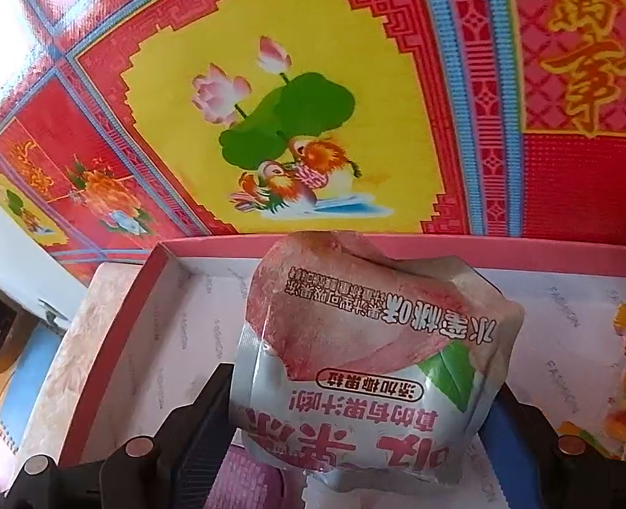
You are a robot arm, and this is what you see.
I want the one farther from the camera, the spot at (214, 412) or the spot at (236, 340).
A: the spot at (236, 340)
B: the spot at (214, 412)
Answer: A
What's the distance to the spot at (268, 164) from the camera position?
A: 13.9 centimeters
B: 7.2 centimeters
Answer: A
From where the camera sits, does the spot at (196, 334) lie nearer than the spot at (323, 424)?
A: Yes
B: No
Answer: B
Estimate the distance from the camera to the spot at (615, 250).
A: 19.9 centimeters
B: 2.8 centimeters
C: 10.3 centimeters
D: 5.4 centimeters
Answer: C
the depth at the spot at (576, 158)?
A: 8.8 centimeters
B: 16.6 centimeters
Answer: A
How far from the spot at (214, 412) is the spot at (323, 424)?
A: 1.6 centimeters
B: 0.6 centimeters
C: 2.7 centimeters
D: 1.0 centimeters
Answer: C
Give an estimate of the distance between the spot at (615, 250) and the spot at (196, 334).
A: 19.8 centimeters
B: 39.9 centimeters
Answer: A
